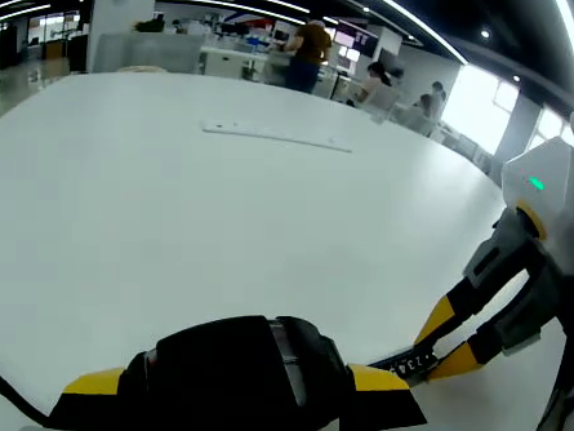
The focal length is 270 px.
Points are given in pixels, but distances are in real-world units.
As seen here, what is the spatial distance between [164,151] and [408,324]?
338 mm

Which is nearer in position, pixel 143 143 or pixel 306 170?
pixel 143 143

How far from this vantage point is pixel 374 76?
284.2cm

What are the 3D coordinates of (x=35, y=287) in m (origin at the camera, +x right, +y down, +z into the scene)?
(-0.171, 0.046, 0.124)

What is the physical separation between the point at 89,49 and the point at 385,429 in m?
6.011

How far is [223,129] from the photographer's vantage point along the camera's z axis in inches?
17.17

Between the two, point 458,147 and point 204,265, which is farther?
point 458,147

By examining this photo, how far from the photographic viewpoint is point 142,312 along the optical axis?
0.484 feet

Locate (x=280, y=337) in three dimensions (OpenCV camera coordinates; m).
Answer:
(-0.001, 0.034, 0.072)

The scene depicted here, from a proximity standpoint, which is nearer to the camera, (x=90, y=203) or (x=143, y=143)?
(x=90, y=203)

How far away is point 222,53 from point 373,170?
9.374 ft

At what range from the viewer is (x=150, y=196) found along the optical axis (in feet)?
0.791

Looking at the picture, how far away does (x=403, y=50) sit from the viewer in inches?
219.79

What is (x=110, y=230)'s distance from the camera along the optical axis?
0.191 m

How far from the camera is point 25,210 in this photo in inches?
6.63

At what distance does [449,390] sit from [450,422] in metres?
0.030

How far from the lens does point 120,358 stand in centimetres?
11.8

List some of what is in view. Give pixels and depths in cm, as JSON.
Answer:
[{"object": "black tape measure case", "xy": [234, 408], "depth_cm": 5.6}]
